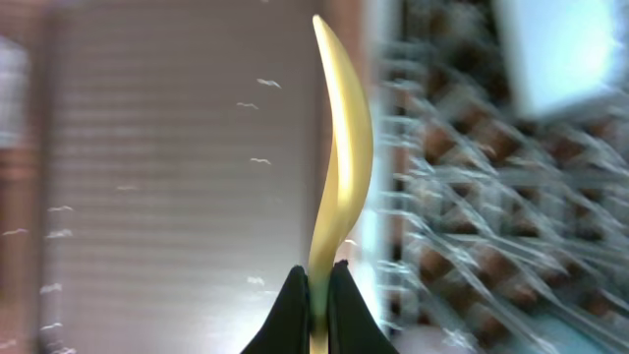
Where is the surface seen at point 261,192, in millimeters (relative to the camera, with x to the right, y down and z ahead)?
(-48, 16, 310)

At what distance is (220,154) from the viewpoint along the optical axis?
0.316m

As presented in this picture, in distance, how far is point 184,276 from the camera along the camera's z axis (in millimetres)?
318

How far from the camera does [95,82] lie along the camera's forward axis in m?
0.334

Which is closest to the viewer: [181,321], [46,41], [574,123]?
[574,123]

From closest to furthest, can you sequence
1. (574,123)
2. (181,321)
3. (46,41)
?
(574,123)
(181,321)
(46,41)

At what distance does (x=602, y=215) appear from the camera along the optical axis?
0.263 meters

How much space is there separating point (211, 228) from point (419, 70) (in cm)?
24.7

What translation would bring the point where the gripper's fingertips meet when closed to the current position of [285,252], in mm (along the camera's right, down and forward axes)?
(-25, 39, 211)

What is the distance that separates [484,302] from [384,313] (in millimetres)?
87

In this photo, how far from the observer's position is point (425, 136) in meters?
0.287

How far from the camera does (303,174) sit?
30.5 centimetres

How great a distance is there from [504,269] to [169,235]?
316 millimetres

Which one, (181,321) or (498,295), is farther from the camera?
(181,321)

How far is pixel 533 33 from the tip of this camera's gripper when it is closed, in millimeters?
189

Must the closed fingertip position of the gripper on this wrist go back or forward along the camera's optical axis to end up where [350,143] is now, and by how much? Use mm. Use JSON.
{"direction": "back", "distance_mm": 17}

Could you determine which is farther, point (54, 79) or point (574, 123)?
point (54, 79)

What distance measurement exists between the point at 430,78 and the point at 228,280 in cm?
27.0

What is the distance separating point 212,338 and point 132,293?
3.77 inches

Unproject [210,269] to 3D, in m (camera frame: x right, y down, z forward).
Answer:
(-0.099, 0.093, 0.315)

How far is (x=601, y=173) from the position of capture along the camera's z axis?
0.263 m

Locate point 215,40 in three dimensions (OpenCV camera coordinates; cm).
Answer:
(-9.6, -13.5, 31.9)

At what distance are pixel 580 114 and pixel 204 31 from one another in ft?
1.150

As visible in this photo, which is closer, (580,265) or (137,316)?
(580,265)

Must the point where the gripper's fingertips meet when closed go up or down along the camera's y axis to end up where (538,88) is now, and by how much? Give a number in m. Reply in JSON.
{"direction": "up", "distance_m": 0.087}

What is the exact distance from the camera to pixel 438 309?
0.285 meters

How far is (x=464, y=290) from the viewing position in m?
0.283
